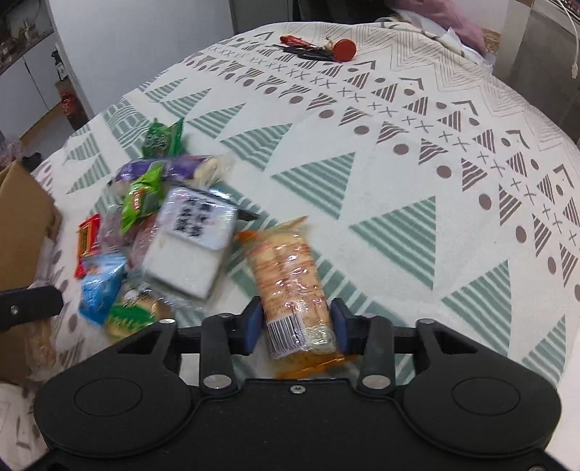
Quick one: depth of the spot at (x=109, y=127)?
~31.9 cm.
The spot at (x=335, y=135) — depth?
~24.9 cm.
Work out how far the spot at (x=281, y=297) is from the camera's viewpoint.
~12.6 cm.
How far back from the lens is the spot at (x=320, y=123)?
~26.2 cm.
I want to know how far the spot at (x=109, y=127) is from the spot at (x=156, y=190).
~25.1 cm.
I need the actual distance from the spot at (x=320, y=123) to the spot at (x=464, y=257), not the on-screen one.
~18.9 cm.
Find the real distance, not the image one, between the spot at (x=281, y=297) and the spot at (x=363, y=298).
~5.9 cm.
Camera-to-spot at (x=363, y=298) range?
~16.0 cm.
